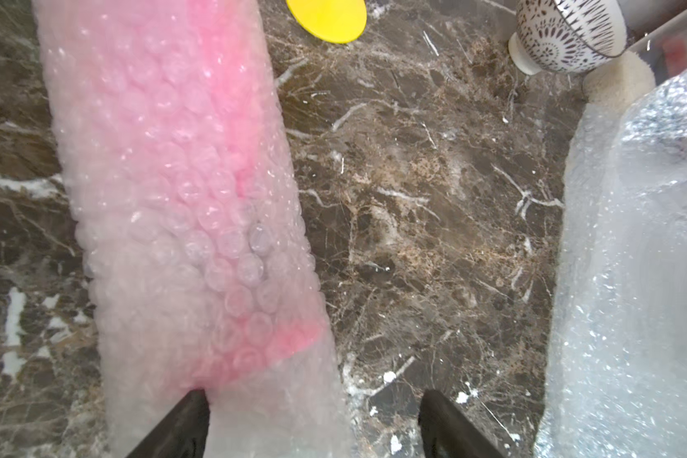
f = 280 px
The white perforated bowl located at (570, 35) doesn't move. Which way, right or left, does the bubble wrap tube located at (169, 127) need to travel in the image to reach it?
right
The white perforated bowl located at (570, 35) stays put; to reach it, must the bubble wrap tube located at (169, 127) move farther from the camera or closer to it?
farther
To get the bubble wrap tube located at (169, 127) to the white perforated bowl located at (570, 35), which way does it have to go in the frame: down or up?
up
